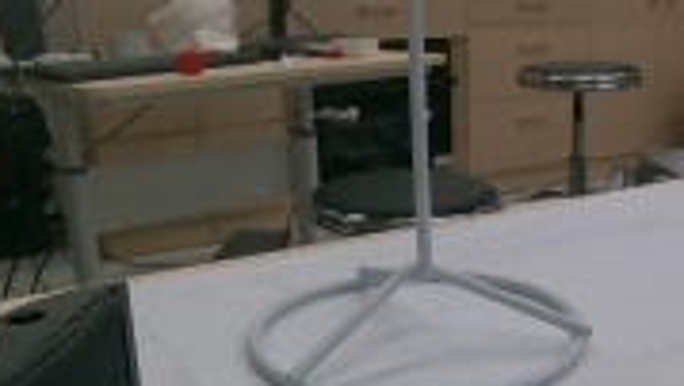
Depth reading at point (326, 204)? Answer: 135 cm
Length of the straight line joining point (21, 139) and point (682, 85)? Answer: 245 cm
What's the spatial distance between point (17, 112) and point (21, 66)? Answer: 95 cm
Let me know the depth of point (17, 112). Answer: 249 cm
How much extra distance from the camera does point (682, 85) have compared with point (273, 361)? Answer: 300 cm
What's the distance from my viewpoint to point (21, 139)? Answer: 251 cm
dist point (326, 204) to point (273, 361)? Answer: 102 cm
